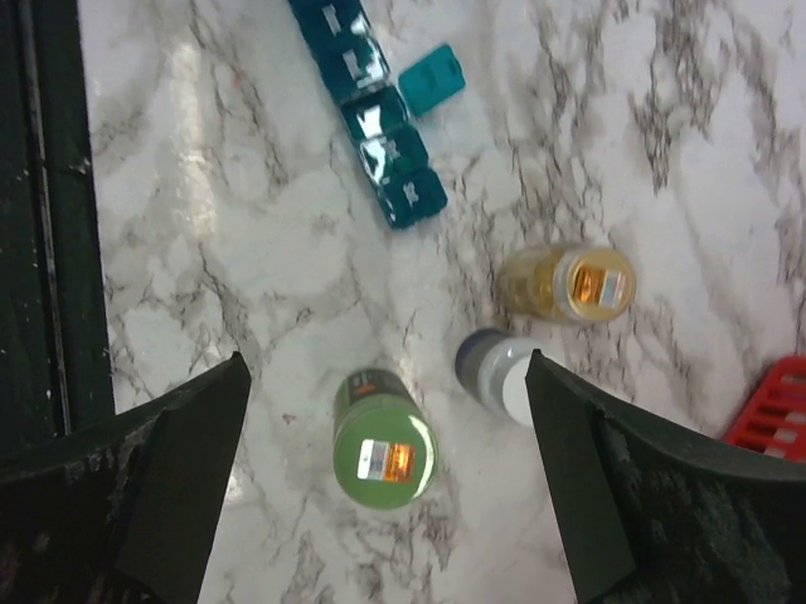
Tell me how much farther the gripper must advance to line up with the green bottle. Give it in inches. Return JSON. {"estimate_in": 0.7}
